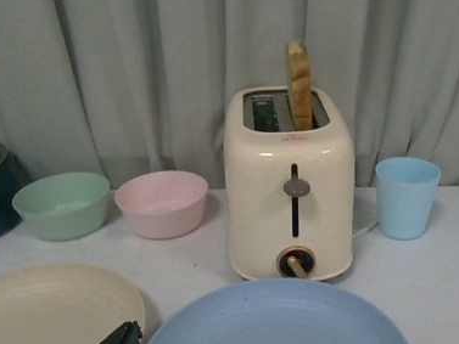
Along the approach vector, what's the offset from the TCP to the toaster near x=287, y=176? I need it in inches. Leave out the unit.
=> 13.0
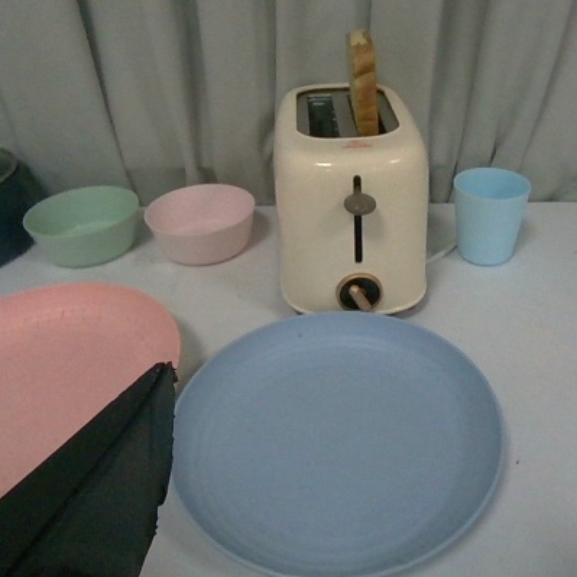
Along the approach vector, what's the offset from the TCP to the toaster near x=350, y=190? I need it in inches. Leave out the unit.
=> 13.1
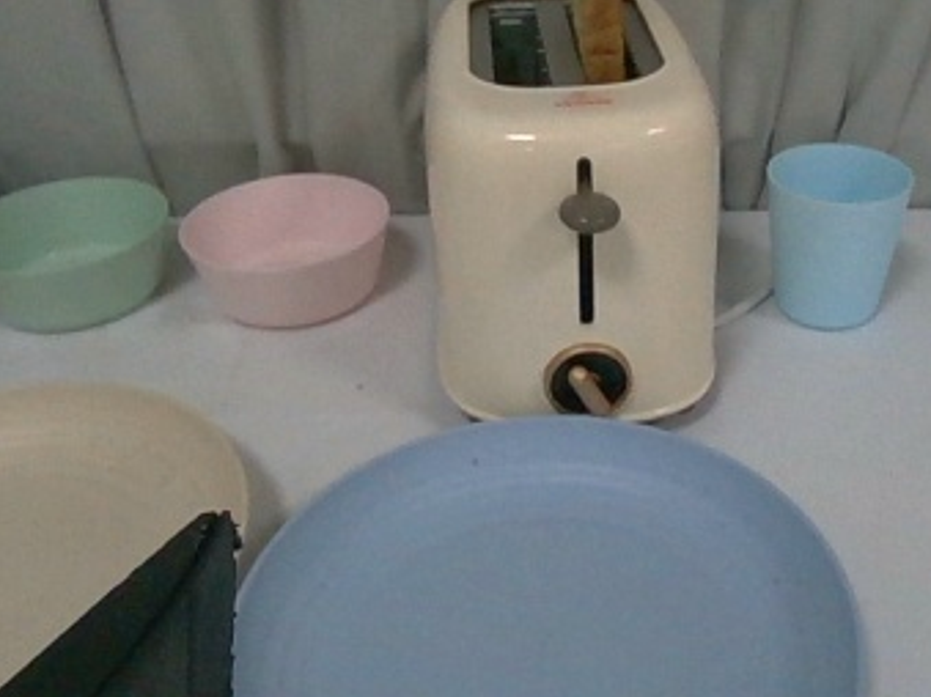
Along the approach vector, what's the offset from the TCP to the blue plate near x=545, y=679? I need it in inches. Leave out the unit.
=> 7.6
